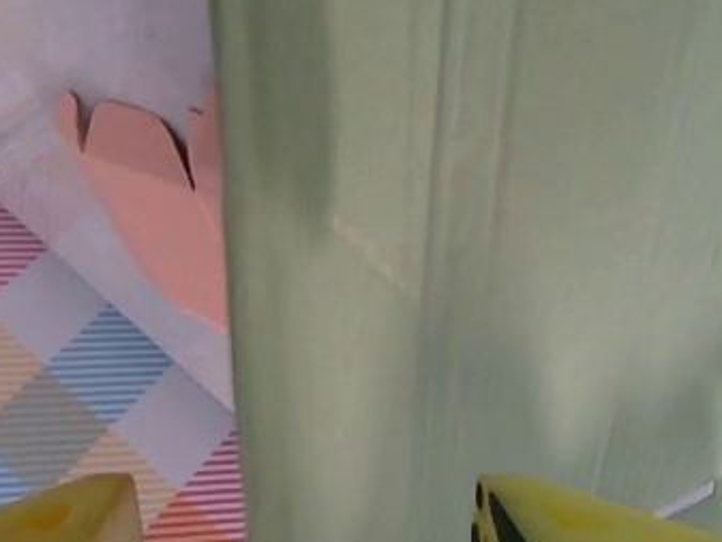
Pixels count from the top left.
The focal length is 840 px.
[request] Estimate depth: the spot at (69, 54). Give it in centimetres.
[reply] 45.7
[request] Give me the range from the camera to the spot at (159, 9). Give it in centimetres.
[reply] 36.6
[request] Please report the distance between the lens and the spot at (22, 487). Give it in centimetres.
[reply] 75.0
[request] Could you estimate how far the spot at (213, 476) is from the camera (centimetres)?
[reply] 79.7
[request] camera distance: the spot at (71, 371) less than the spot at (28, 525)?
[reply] No
